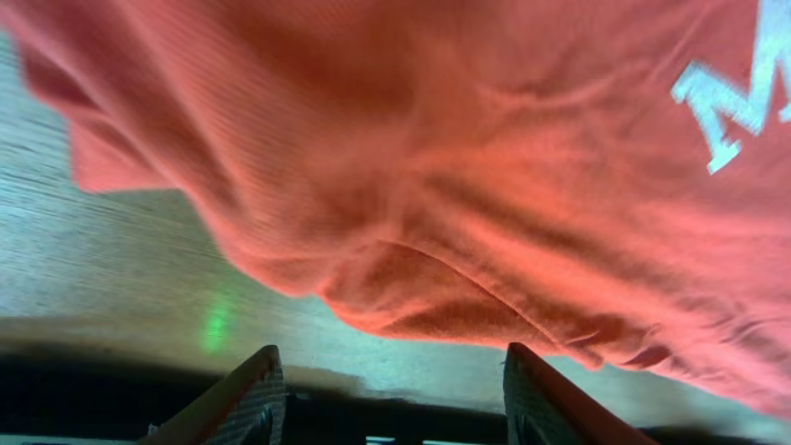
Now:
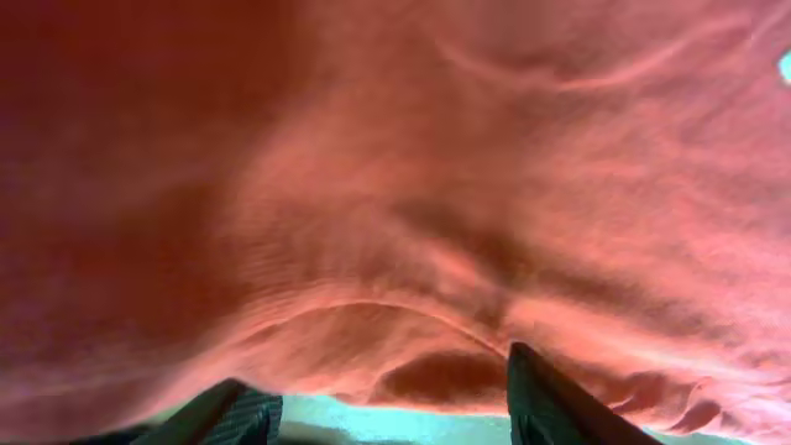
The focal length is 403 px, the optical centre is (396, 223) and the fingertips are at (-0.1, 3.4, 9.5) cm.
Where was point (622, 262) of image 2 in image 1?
[583, 221]
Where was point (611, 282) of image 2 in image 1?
[576, 236]
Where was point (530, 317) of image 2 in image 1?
[520, 261]
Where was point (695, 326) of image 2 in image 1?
[639, 274]
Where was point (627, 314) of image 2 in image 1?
[590, 263]
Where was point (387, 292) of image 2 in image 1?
[419, 241]
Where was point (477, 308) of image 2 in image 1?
[482, 259]
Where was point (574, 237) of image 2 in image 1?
[547, 203]
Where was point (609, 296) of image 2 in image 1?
[575, 246]
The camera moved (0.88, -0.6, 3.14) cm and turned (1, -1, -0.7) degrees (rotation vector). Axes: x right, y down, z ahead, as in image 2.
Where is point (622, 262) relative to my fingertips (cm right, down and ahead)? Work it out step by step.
Same point in image 1: (583, 221)
Lens distortion: small
Corrected for the turn = (583, 221) rotated by (-1, 1, 0.7) degrees = (592, 230)
Shift in y = 230 - 262 = -32 px
Pixels from centre = 230 - 223 = 7 px
Depth = (focal length * move down - pixels from centre * move ahead) / shift = (403 * (-0.6) - 7 * 3.14) / (-32) = (-241.8 - 21.98) / (-32) = -263.78 / (-32) = 8.2 cm
Right of the camera = (x - centre x) * depth / focal length = (622 - 396) * 8.2 / 403 = 4.6 cm
Down from the camera = (y - centre y) * depth / focal length = (262 - 223) * 8.2 / 403 = 0.8 cm
From the fingertips = (right, down, depth) - fingertips = (4.6, 0.8, 8.2) - (-0.1, 3.4, 9.5) = (4.7, -2.6, -1.3) cm
Is that point where the fingertips would close? no
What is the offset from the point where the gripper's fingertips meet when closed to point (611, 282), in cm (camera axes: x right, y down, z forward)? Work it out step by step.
Same point in image 1: (576, 236)
Lens distortion: small
Corrected for the turn = (576, 236) rotated by (-1, 1, 0.7) degrees = (584, 245)
Shift in y = 245 - 282 = -37 px
Pixels from centre = 245 - 223 = 22 px
Depth = (focal length * move down - pixels from centre * move ahead) / shift = (403 * (-0.6) - 22 * 3.14) / (-37) = (-241.8 - 69.08) / (-37) = -310.88 / (-37) = 8.4 cm
Right of the camera = (x - centre x) * depth / focal length = (611 - 396) * 8.4 / 403 = 4.5 cm
Down from the camera = (y - centre y) * depth / focal length = (282 - 223) * 8.4 / 403 = 1.2 cm
From the fingertips = (right, down, depth) - fingertips = (4.5, 1.2, 8.4) - (-0.1, 3.4, 9.5) = (4.6, -2.2, -1.1) cm
Is that point where the fingertips would close? no
